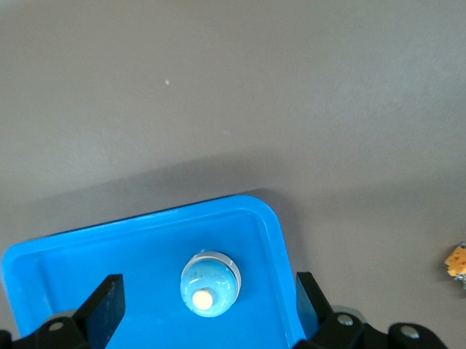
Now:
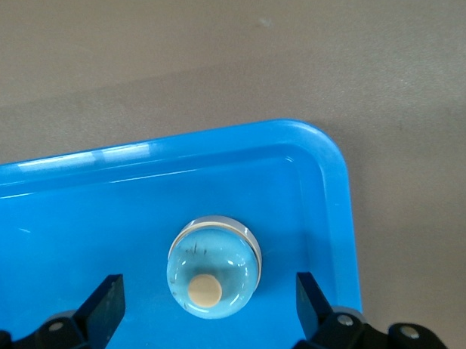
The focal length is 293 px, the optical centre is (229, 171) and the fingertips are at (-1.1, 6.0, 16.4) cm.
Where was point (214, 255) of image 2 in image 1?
[207, 277]
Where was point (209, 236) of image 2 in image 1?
[204, 265]
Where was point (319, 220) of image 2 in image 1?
[270, 254]
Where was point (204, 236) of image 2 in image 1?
[200, 266]
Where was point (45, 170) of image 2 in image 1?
[98, 232]
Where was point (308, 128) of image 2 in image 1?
[257, 199]
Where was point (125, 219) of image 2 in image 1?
[152, 256]
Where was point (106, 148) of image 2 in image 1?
[138, 217]
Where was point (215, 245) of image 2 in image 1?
[207, 271]
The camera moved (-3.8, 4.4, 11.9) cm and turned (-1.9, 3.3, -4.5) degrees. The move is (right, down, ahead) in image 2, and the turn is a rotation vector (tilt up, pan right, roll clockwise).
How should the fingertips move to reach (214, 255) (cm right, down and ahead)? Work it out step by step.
In image 1: (207, 277)
Lens distortion: small
With the camera's turn undone = (207, 277) rotated by (1.9, -3.3, 4.5) degrees = (182, 264)
Disparity in x = 182 − 214 = -32 px
Pixels from centre = 182 − 229 = -47 px
Depth = (focal length × move right − pixels from centre × move ahead) / disparity = (293 × (-3.8) − (-47) × 11.9) / (-32) = (-1113.4 − (-559.3)) / (-32) = -554.1 / (-32) = 17.3 cm
Right of the camera = (x − centre x) × depth / focal length = (214 − 229) × 17.3 / 293 = -0.9 cm
Down from the camera = (y − centre y) × depth / focal length = (255 − 171) × 17.3 / 293 = 5.0 cm
From the fingertips = (right, down, depth) − fingertips = (-0.9, 5.0, 17.3) − (-1.1, 6.0, 16.4) = (0.2, -1.0, 0.9) cm
Between the fingers? maybe
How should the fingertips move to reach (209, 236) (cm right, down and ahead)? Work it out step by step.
In image 1: (204, 265)
Lens distortion: small
With the camera's turn undone = (204, 265) rotated by (1.9, -3.3, 4.5) degrees = (180, 252)
Disparity in x = 180 − 209 = -29 px
Pixels from centre = 180 − 229 = -49 px
Depth = (focal length × move right − pixels from centre × move ahead) / disparity = (293 × (-3.8) − (-49) × 11.9) / (-29) = (-1113.4 − (-583.1)) / (-29) = -530.3 / (-29) = 18.3 cm
Right of the camera = (x − centre x) × depth / focal length = (209 − 229) × 18.3 / 293 = -1.2 cm
Down from the camera = (y − centre y) × depth / focal length = (236 − 171) × 18.3 / 293 = 4.1 cm
From the fingertips = (right, down, depth) − fingertips = (-1.2, 4.1, 18.3) − (-1.1, 6.0, 16.4) = (-0.1, -1.9, 1.9) cm
Between the fingers? no
